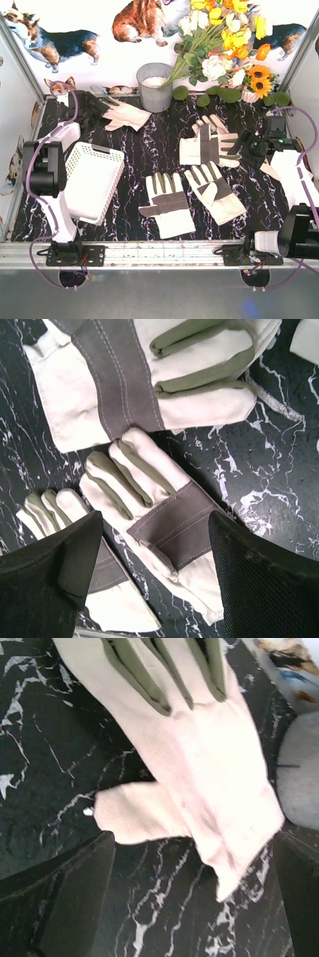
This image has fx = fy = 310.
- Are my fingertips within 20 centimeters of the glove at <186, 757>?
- yes
